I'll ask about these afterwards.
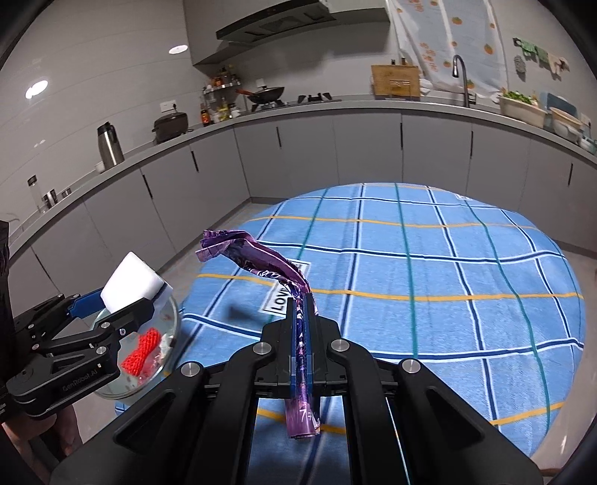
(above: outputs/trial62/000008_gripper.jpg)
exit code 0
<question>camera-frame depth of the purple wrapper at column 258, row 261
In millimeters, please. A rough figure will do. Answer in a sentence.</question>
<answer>The purple wrapper at column 258, row 261 sits 168 millimeters from the camera.</answer>
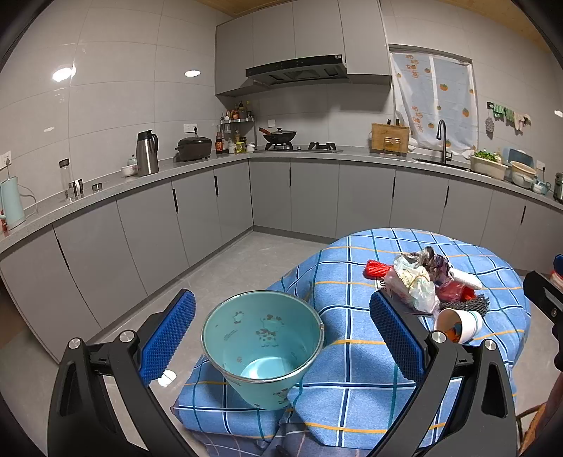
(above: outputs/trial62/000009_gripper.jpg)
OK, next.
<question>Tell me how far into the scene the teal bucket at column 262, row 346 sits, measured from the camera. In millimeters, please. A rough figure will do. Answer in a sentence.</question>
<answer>The estimated depth of the teal bucket at column 262, row 346 from the camera is 498 millimeters.</answer>
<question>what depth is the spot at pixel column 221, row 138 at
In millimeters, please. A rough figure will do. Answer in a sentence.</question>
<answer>The image puts the spot at pixel column 221, row 138 at a depth of 2158 millimeters.</answer>
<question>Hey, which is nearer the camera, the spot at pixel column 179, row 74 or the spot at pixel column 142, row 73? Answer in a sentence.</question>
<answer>Between the spot at pixel column 179, row 74 and the spot at pixel column 142, row 73, the one more in the foreground is the spot at pixel column 142, row 73.</answer>
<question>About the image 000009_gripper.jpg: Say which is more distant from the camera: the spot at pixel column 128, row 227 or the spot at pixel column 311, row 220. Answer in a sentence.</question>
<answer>Ranking the spot at pixel column 128, row 227 and the spot at pixel column 311, row 220 by depth, the farther comes out as the spot at pixel column 311, row 220.</answer>
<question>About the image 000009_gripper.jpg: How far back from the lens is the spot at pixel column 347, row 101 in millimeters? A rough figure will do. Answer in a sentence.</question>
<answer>Along the camera's viewing axis, the spot at pixel column 347, row 101 is 1766 millimeters out.</answer>
